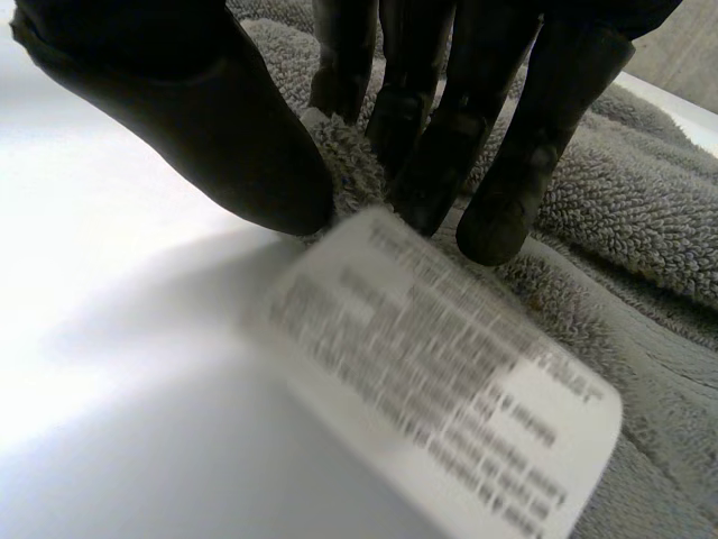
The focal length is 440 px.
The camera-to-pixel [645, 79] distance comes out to 617 mm.
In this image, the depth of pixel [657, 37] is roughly 596 mm.
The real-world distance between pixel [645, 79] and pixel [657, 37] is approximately 52 mm.
